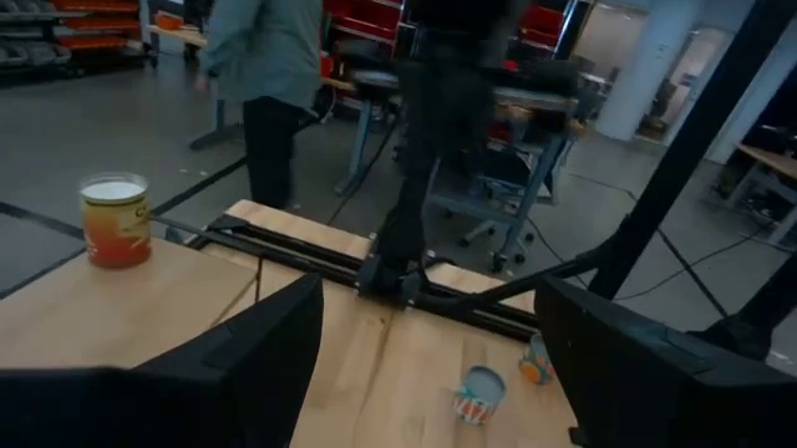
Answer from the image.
Measured along its longest side, the orange can seen at (112, 191) is about 11.1 cm.
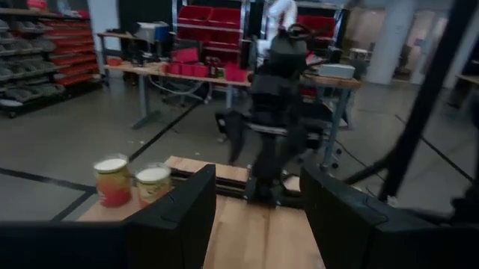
Measured along its longest side, the can seen at (112, 172) is about 11.1 cm.
